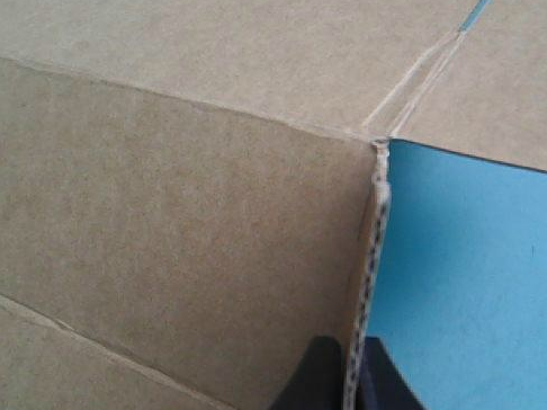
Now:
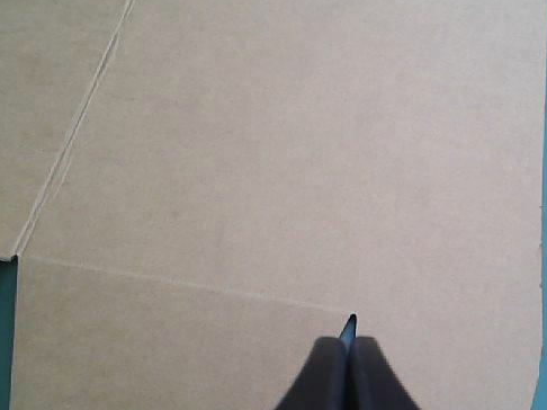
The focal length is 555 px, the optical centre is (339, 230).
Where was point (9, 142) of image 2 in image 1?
out of view
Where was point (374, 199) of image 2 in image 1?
out of view
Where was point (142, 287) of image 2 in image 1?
out of view
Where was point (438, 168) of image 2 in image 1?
out of view
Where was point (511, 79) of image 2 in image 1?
out of view
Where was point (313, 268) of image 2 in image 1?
out of view
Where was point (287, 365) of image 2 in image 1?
out of view
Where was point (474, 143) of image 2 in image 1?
out of view
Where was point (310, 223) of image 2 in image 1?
out of view
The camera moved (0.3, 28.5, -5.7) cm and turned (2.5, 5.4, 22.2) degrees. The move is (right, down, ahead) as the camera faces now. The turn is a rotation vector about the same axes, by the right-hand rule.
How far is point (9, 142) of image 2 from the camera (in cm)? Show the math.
Same point in image 1: out of view, so can't triangulate
Estimated depth ≈ 32.0 cm
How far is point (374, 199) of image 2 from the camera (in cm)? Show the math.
Same point in image 1: out of view, so can't triangulate
Estimated depth ≈ 32.6 cm
